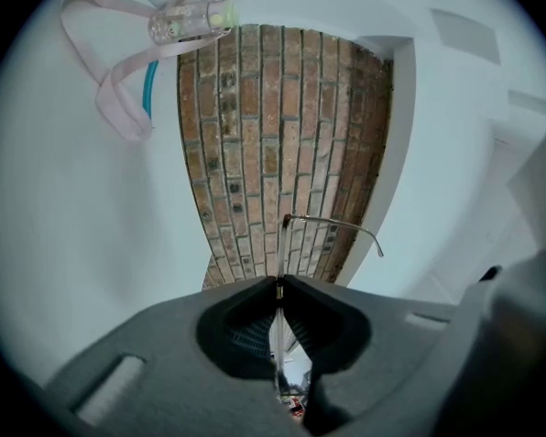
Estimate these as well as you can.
Could you check which is nearer to the camera, the spot at pixel (310,215) or the spot at pixel (203,135)? Answer in a sentence.
Answer:
Between the spot at pixel (310,215) and the spot at pixel (203,135), the lens is nearest to the spot at pixel (203,135).
distance from camera to the spot at pixel (249,216)? Roughly is fine. Answer in a sentence.
Answer:
The z-distance from the camera to the spot at pixel (249,216) is 52 centimetres.
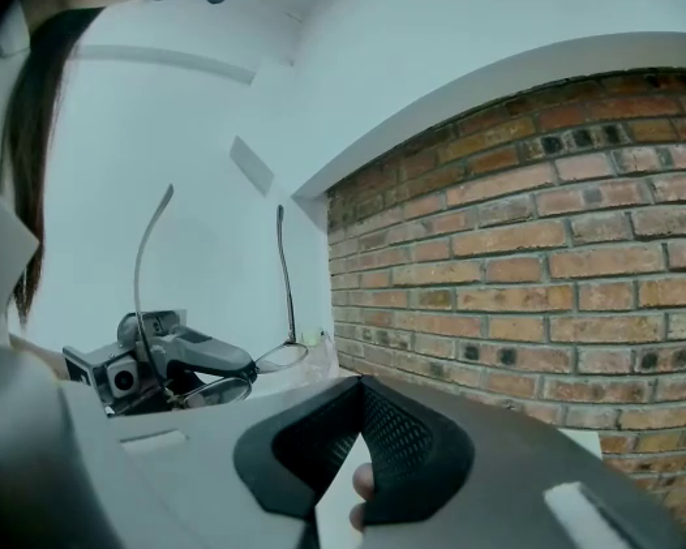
Could you check which is nearer to the camera, the spot at pixel (507,231) or the spot at pixel (334,222)? Answer in a sentence.
Answer:
Between the spot at pixel (507,231) and the spot at pixel (334,222), the lens is nearest to the spot at pixel (507,231).
distance from camera to the spot at pixel (493,251)? Roughly is fine. Answer in a sentence.
Answer:
The z-distance from the camera to the spot at pixel (493,251) is 33 centimetres.
